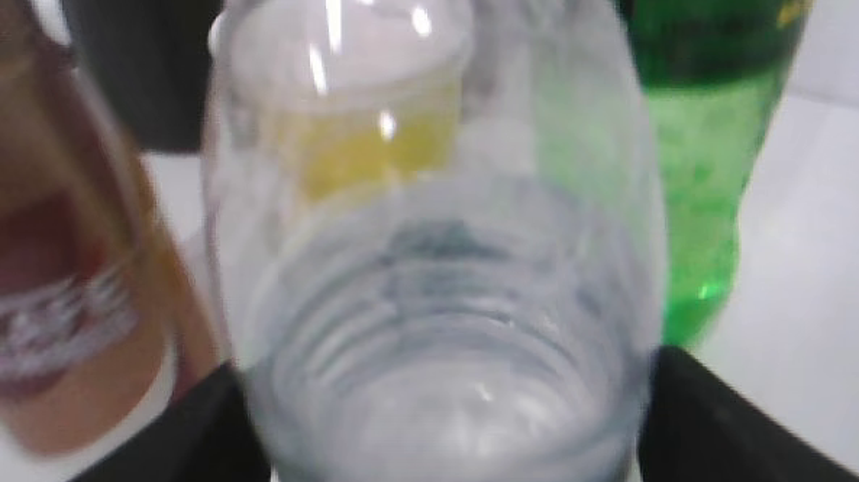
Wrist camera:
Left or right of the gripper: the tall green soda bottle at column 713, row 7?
right
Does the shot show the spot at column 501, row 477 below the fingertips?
yes
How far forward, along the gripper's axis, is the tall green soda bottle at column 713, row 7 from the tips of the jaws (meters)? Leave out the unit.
0.033
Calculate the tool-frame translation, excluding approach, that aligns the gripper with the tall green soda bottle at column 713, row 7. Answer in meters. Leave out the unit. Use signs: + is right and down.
[0.046, -0.062]
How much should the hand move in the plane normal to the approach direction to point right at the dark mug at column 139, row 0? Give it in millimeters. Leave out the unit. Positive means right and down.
[-113, -51]
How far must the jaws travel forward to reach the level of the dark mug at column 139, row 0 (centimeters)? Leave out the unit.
18.0
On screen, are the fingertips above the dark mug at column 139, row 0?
no
